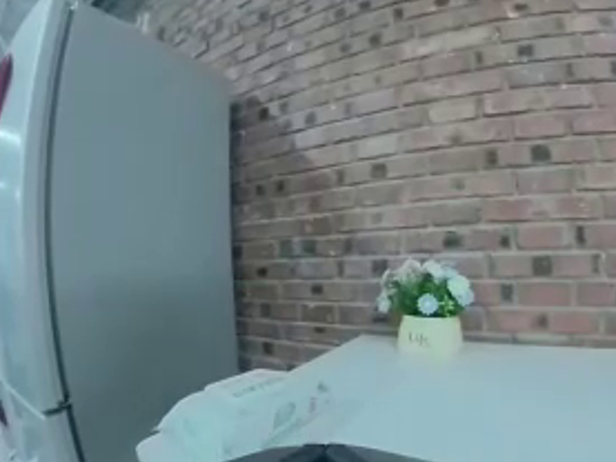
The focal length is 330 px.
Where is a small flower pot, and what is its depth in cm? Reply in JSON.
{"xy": [421, 336], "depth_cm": 60.1}
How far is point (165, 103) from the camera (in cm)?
67.1
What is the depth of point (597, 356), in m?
0.521
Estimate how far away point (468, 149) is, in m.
0.661
